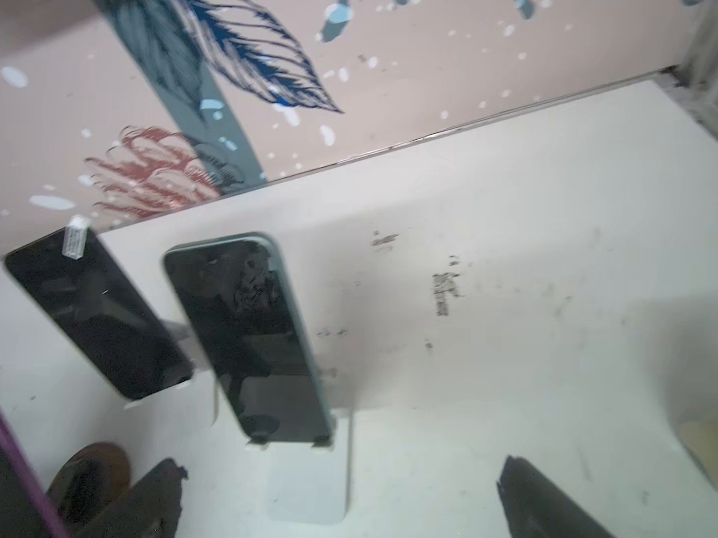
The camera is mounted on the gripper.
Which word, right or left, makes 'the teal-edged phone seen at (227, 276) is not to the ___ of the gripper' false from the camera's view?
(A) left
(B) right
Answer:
(A)
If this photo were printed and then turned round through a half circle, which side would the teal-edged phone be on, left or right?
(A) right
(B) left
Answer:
(A)
